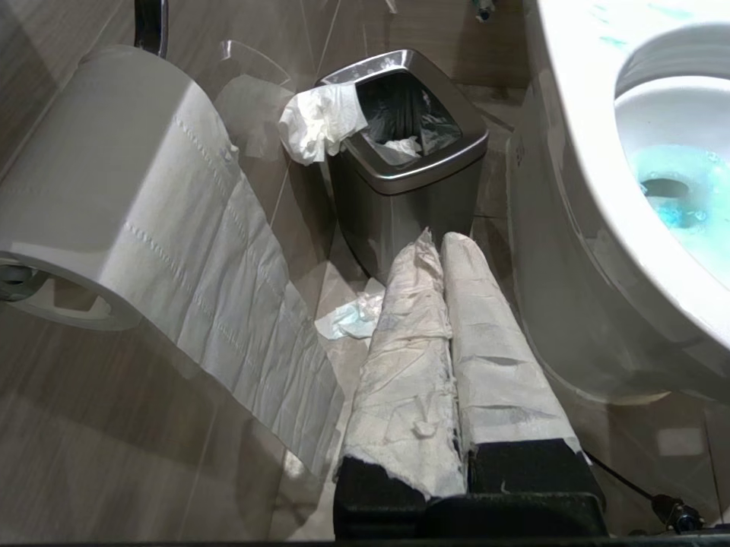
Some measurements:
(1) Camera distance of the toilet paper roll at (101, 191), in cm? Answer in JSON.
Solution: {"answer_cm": 18.6}
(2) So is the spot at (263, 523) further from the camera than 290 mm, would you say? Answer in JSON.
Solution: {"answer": true}
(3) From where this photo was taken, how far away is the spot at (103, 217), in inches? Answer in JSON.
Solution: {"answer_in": 7.2}
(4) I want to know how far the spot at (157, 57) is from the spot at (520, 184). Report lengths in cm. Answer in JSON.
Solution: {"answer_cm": 77.3}
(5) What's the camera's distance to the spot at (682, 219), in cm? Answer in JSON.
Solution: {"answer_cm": 62.8}
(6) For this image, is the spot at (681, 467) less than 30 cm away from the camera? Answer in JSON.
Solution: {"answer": false}
